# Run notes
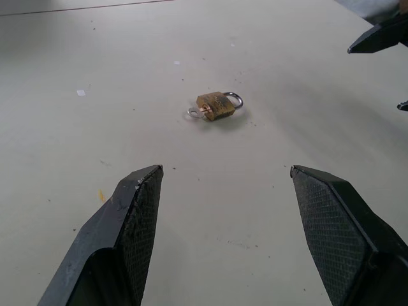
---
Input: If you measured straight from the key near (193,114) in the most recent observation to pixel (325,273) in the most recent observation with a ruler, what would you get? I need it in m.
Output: The distance is about 0.146m.
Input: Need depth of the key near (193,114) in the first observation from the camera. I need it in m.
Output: Depth: 0.196m.
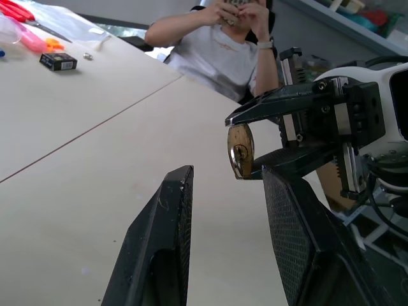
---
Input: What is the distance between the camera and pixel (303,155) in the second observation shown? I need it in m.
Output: I'd say 0.145m.
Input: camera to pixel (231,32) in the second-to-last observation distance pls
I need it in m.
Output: Maybe 0.304m.
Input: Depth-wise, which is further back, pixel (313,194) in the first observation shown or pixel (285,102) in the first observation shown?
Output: Pixel (285,102) in the first observation shown sits farther back.
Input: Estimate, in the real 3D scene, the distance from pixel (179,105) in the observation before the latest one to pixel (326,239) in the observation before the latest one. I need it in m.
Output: 0.149m
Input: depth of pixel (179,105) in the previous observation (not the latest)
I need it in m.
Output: The depth is 0.197m.
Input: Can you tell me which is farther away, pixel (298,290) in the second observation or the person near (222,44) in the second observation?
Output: The person near (222,44) in the second observation is further away.
